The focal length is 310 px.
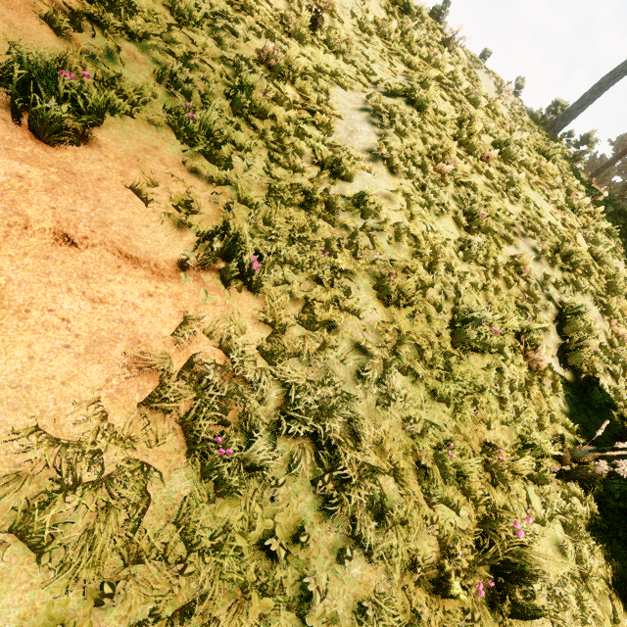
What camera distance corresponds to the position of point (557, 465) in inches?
143

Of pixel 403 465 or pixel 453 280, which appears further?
pixel 453 280

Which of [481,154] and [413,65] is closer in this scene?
[481,154]

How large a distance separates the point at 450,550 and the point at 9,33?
5615 mm

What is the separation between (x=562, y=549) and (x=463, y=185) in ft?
17.0

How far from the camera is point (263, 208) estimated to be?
349 cm

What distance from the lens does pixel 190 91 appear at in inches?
150

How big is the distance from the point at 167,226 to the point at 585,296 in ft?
22.8

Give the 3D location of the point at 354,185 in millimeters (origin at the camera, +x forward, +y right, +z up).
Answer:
(4172, 541, 1701)

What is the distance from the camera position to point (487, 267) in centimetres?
485

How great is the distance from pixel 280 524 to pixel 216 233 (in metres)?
2.35

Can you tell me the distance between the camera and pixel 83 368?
6.27 ft

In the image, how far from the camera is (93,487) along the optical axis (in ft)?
5.48

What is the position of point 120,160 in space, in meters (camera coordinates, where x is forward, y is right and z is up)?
(2.86, -1.76, 1.40)

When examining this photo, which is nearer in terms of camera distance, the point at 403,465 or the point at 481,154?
the point at 403,465

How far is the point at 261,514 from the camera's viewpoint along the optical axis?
6.44 feet

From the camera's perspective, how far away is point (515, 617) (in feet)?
7.79

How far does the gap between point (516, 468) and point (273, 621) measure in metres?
2.48

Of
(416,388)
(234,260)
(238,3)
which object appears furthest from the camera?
(238,3)

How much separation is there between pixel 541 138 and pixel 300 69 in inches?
687

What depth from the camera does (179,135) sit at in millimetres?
3377

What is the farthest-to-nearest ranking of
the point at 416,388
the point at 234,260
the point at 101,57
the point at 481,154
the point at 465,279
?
the point at 481,154
the point at 465,279
the point at 101,57
the point at 416,388
the point at 234,260

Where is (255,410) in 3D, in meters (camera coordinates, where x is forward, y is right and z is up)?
(2.34, -0.43, -0.73)
